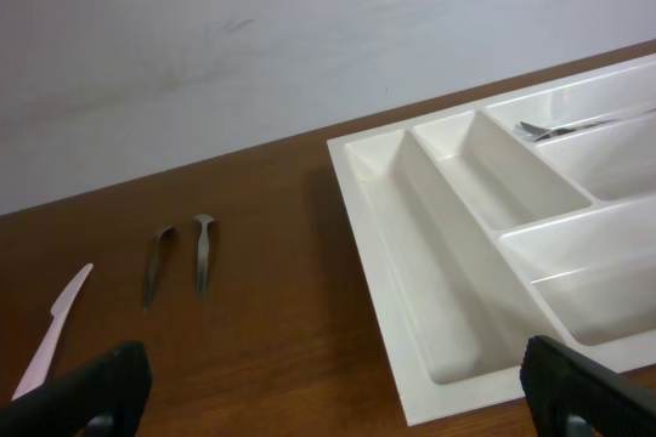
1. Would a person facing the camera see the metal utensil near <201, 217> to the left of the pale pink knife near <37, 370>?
yes
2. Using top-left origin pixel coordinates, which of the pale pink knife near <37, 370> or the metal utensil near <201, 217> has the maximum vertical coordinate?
the pale pink knife
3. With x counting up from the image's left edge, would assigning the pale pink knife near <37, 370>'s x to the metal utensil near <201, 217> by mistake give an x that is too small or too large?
too small
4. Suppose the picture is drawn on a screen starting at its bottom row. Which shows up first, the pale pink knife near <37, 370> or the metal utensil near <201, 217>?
the pale pink knife
